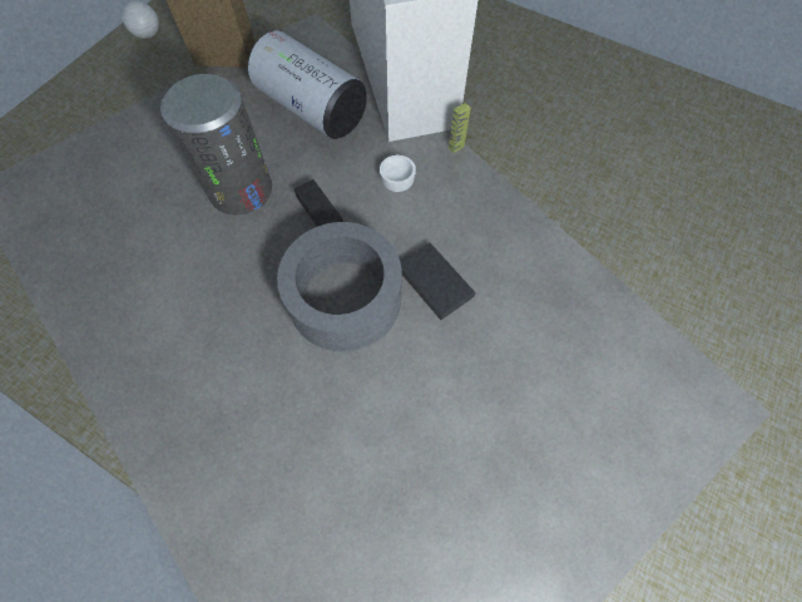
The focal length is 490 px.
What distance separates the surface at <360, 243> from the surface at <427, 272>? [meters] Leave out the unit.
0.070
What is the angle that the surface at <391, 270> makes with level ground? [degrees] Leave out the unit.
0
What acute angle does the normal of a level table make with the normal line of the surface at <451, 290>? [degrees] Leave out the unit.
0
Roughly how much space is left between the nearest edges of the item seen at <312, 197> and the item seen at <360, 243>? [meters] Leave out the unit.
0.019
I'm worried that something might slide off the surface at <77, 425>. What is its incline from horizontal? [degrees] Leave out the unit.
0
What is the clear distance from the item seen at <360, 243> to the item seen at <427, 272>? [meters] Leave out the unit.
0.005
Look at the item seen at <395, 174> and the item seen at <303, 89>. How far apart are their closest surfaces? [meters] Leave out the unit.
0.060
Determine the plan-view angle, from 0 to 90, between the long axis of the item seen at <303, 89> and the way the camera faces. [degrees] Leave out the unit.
50
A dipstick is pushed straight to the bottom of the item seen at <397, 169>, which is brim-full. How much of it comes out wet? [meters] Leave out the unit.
0.011
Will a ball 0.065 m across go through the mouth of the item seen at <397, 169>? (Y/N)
N
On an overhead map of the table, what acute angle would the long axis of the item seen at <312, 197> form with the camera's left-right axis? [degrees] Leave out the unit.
56
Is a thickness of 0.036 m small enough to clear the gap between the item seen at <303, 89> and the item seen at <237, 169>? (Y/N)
Y
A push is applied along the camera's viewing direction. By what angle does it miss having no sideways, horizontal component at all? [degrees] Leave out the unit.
25
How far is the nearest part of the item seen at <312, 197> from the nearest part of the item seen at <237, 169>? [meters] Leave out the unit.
0.026
